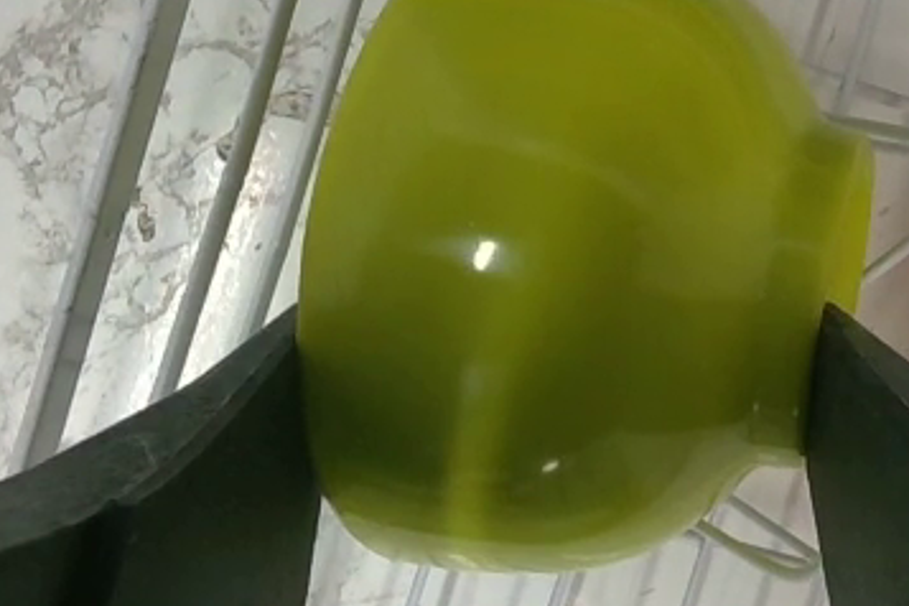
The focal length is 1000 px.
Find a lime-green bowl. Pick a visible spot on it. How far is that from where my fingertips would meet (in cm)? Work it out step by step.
Where the fingertips would meet: at (568, 332), depth ≈ 14.9 cm
Lime-green bowl: at (589, 217), depth ≈ 12.0 cm
Ahead = object depth - fingertip depth = 12.0 - 14.9 = -2.9 cm
Right of the fingertips ≈ 0.3 cm
Down from the fingertips ≈ -1.8 cm
Distance = √(ahead² + right² + down²) = √((-2.9)² + 0.3² + (-1.8)²) = 3.4 cm
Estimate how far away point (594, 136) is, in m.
0.122
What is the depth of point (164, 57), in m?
0.239
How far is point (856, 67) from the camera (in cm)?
25.1
